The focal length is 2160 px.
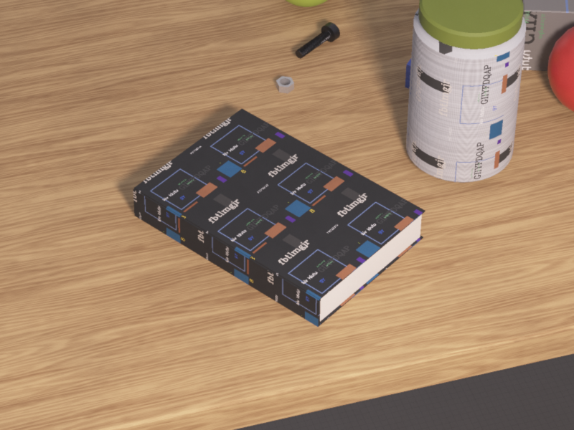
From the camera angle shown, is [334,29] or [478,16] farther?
[334,29]

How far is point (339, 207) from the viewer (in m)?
1.592

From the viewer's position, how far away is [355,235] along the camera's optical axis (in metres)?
1.570

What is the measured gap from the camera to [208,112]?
1.715 meters

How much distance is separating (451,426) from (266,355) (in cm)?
99.8

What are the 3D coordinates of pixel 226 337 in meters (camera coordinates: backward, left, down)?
(-1.531, 0.043, 0.087)

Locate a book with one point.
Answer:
(279, 216)

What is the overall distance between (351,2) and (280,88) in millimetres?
135

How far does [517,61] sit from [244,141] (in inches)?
8.57

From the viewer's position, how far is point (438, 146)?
162.9 centimetres

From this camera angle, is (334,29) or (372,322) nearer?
(372,322)

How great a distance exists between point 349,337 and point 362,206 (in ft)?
0.365

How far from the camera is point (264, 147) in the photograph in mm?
1641

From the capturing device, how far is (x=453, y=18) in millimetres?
1569

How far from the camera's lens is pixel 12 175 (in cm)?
165.6

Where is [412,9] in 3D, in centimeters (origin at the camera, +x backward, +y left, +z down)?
(-181.6, -10.6, -17.3)

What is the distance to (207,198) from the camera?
1.598m

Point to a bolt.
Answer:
(326, 35)
